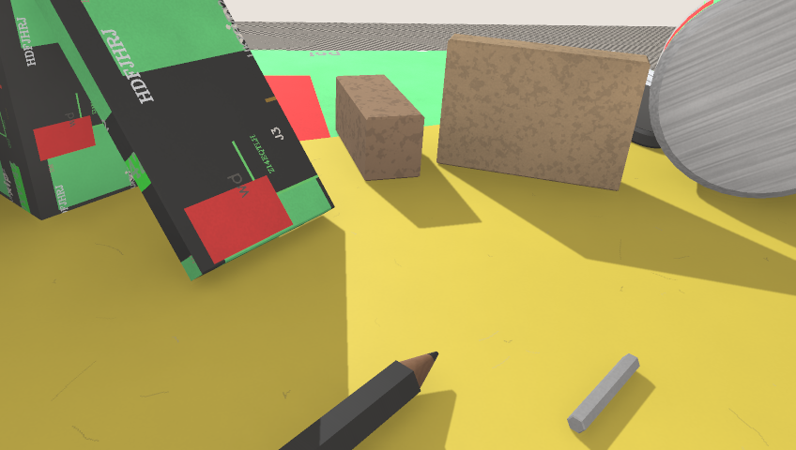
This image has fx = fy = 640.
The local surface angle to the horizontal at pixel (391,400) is 60°.
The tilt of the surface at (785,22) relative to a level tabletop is 90°.
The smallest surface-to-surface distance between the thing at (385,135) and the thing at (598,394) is 123 millimetres.
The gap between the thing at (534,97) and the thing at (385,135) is 12 millimetres.
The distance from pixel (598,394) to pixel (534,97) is 138 millimetres.
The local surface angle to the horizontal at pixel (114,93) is 50°.
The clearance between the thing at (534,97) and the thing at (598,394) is 112 millimetres.
